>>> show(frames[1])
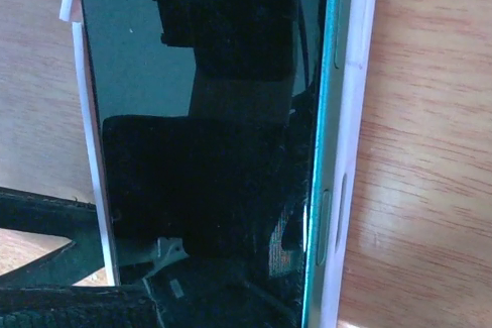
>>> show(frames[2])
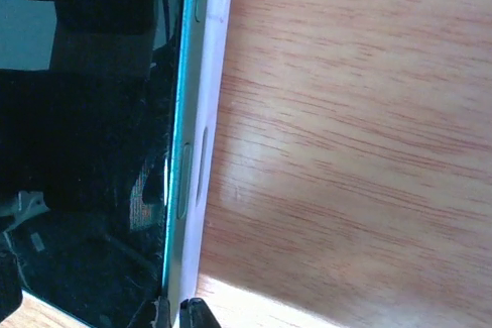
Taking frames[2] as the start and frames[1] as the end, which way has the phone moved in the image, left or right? Right
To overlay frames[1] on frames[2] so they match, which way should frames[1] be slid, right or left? Left
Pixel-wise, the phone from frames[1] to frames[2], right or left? Left
